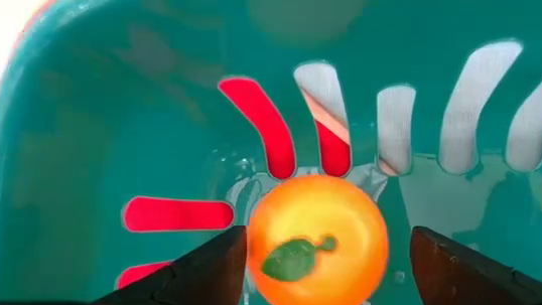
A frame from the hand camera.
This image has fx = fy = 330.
[request] What do the fingertips have to move, sideways, up/down and forward/back, to reach the teal tupperware? I need it in meters. No need to be exact.
[reply] Right: 0.05 m; up: 0.05 m; forward: 0.01 m
[request] If I'm looking through this camera, how far away is the round orange fruit? I need it in meters. No need to be exact.
[reply] About 0.10 m
